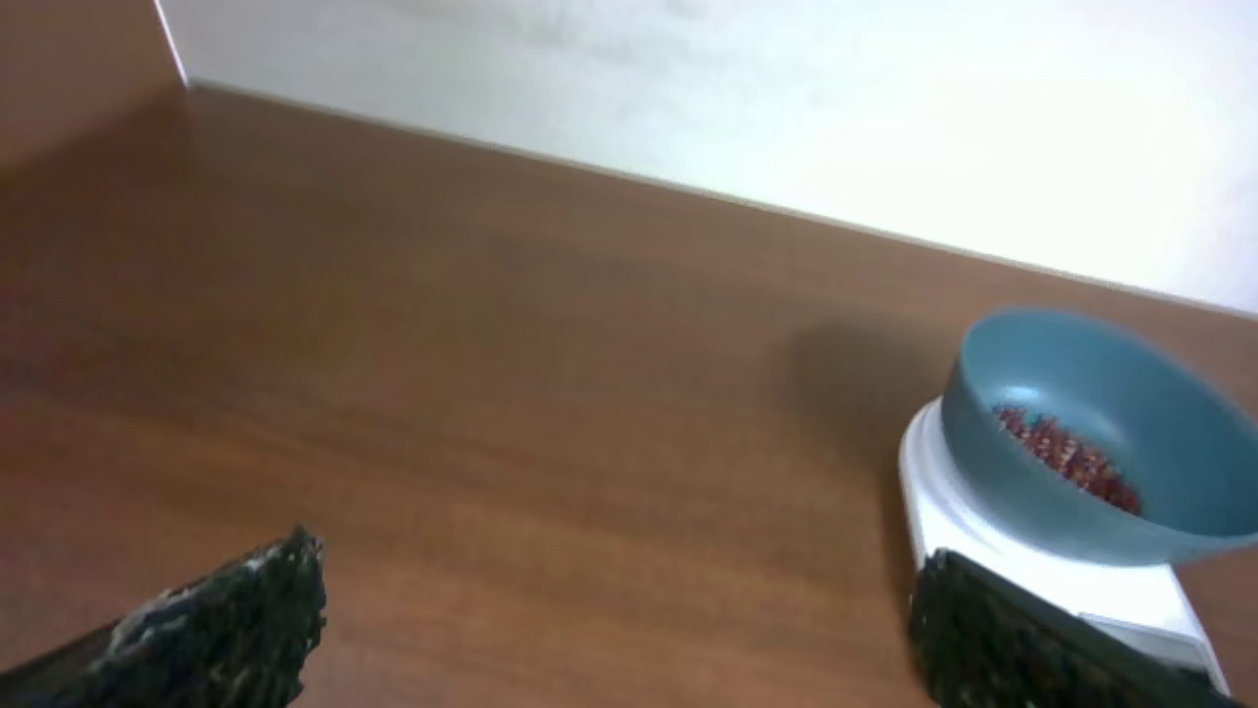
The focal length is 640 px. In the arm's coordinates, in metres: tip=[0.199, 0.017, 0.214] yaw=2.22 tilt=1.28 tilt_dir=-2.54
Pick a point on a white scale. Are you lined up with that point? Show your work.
White scale: at (1129, 600)
Where the gripper would land if lowered vertically: below the picture
Offset right in the picture ≈ 0.315 m
Offset up in the picture ≈ 0.121 m
Picture right, in the arm's axes = (cos(yaw), sin(yaw)) = (cos(2.22), sin(2.22)) = (-0.605, 0.797)
Picture up, in the arm's axes = (-sin(yaw), cos(yaw)) = (-0.797, -0.605)
Move = offset right · picture right + offset up · picture up = 0.315 · (-0.605, 0.797) + 0.121 · (-0.797, -0.605) = (-0.287, 0.178) m
Target = tip + move = (0.199, 0.017) + (-0.287, 0.178) = (-0.088, 0.195) m
Distance to move = √((-0.287)² + 0.178²) = 0.338 m
Lined up (within 0.02 m)? 0.338 ≥ 0.02, so no
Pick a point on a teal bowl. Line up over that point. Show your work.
Teal bowl: at (1054, 362)
Where the gripper would land if lowered vertically: below the picture
Offset right in the picture ≈ 0.308 m
Offset up in the picture ≈ 0.258 m
Picture right, in the arm's axes = (cos(yaw), sin(yaw)) = (cos(2.22), sin(2.22)) = (-0.605, 0.797)
Picture up, in the arm's axes = (-sin(yaw), cos(yaw)) = (-0.797, -0.605)
Move = offset right · picture right + offset up · picture up = 0.308 · (-0.605, 0.797) + 0.258 · (-0.797, -0.605) = (-0.392, 0.089) m
Target = tip + move = (0.199, 0.017) + (-0.392, 0.089) = (-0.193, 0.106) m
Distance to move = √((-0.392)² + 0.089²) = 0.402 m
Lined up to begin with (within 0.02 m)? 0.402 ≥ 0.02, so no
